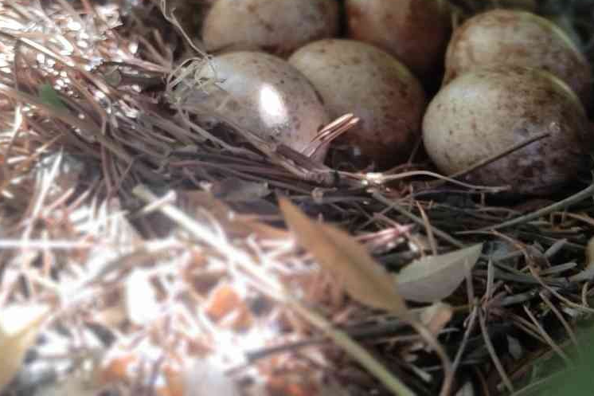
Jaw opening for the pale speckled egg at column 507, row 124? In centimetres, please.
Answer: Looks like 2.8 centimetres.
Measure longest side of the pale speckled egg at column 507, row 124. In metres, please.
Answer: Around 0.040 metres, longest side.
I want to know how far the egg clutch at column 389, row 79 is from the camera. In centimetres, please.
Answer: 29.1 centimetres or so.
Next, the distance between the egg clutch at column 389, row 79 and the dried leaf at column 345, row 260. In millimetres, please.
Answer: Around 85 millimetres.
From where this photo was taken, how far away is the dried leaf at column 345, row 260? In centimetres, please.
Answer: 21.4 centimetres or so.
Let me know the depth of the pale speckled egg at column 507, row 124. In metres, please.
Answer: Maybe 0.270 metres.
